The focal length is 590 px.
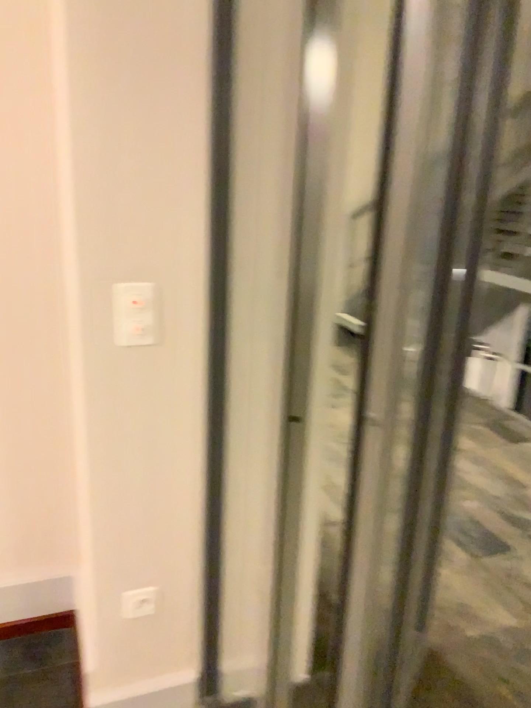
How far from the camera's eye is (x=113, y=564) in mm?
1504

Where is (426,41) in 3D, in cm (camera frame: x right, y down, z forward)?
(22, -42, 81)

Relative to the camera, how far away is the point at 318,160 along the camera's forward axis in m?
0.83

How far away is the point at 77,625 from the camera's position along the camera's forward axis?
154 cm

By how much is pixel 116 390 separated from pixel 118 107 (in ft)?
2.00

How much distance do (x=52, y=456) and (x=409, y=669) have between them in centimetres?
125

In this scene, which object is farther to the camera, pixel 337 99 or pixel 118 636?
pixel 118 636

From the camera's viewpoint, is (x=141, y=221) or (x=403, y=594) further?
(x=403, y=594)

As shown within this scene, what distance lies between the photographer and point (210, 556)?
1.48 m

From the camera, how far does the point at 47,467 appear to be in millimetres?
1801

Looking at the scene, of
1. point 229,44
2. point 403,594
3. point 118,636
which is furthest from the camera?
point 403,594

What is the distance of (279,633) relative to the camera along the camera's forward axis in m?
1.10

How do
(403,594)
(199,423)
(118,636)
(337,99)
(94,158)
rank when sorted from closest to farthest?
(337,99) → (94,158) → (199,423) → (118,636) → (403,594)

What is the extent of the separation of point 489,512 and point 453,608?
77 cm

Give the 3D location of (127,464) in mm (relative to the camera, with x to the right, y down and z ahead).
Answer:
(-332, 287, 1423)

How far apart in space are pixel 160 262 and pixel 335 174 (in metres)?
0.59

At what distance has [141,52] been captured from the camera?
1.16 m

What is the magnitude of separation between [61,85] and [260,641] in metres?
1.43

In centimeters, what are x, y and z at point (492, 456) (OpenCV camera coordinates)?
(129, 63, 334)

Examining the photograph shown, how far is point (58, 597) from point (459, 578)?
4.87 feet

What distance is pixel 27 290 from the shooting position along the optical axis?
1.67 metres

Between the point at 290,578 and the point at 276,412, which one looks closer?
the point at 290,578

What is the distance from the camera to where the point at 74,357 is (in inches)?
50.9
